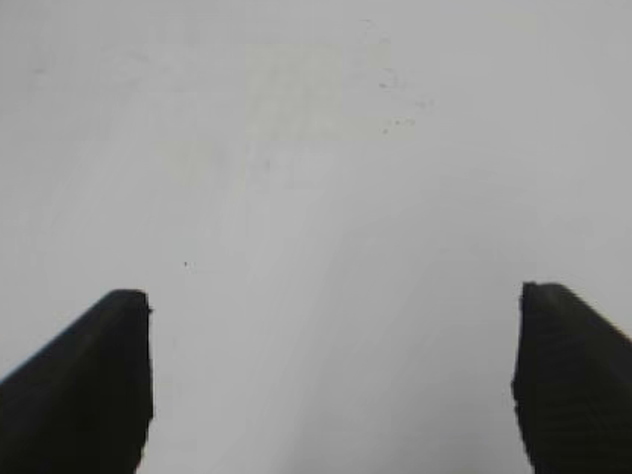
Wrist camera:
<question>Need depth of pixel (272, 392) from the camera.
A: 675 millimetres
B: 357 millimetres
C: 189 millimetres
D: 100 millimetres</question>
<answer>B</answer>
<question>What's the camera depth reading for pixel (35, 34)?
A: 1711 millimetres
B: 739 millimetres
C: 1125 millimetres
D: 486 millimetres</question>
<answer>D</answer>
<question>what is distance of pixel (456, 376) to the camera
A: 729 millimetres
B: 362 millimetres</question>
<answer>B</answer>
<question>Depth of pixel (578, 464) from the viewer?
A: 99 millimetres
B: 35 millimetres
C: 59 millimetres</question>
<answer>A</answer>
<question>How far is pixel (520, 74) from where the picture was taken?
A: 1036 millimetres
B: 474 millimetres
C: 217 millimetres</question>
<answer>B</answer>
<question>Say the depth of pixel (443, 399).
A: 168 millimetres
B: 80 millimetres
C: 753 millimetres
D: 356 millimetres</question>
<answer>D</answer>
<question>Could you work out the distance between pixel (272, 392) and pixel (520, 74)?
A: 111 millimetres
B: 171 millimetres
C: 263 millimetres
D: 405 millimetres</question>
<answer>C</answer>
